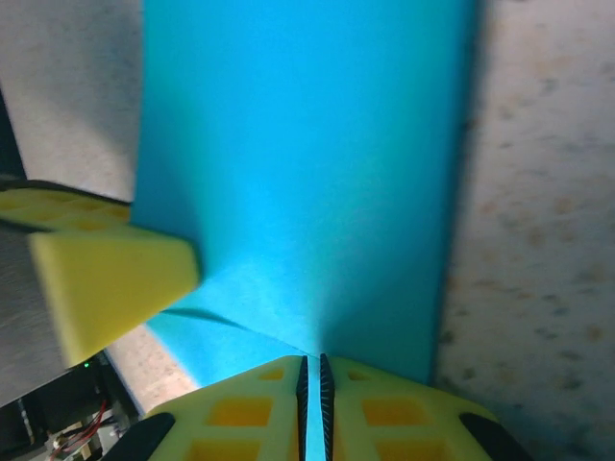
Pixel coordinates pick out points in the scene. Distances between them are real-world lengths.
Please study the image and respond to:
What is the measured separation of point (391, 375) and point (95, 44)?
19.0cm

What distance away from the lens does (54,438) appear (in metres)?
0.39

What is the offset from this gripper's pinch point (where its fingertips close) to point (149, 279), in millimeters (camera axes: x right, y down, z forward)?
(-45, -22, 11)

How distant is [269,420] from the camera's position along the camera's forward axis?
6.1 centimetres

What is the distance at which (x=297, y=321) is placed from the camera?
9.8 centimetres

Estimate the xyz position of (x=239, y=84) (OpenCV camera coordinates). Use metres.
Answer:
(-0.016, -0.036, 0.089)

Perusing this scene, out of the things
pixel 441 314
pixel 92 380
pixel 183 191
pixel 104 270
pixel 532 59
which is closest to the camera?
pixel 532 59

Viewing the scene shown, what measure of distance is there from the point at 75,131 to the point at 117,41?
0.12 metres

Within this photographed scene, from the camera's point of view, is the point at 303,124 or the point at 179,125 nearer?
the point at 303,124

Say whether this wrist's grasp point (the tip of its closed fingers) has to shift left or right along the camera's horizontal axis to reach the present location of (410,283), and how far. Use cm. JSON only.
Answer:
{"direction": "right", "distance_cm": 1.8}

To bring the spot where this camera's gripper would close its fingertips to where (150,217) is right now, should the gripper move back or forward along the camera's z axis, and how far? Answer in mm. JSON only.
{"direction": "forward", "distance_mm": 37}

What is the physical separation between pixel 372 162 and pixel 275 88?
29 mm

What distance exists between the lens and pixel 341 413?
0.06m

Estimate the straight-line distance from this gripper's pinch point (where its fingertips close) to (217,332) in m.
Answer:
0.05

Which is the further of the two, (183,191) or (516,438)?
(183,191)

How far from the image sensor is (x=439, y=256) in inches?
2.62

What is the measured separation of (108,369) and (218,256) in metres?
0.37

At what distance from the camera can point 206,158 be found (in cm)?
10.6

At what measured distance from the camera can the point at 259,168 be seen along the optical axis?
92 millimetres

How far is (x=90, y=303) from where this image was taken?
93mm

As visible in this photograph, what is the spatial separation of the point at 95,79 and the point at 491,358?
0.21 metres

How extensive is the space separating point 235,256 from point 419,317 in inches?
2.25

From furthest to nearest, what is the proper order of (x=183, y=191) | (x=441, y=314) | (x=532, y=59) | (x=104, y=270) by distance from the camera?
(x=183, y=191) > (x=104, y=270) > (x=441, y=314) > (x=532, y=59)

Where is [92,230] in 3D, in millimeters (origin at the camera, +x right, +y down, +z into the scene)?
(-59, -1, 102)

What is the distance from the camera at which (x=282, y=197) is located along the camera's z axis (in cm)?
9.0

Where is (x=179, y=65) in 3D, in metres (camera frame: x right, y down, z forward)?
(-0.036, -0.047, 0.105)
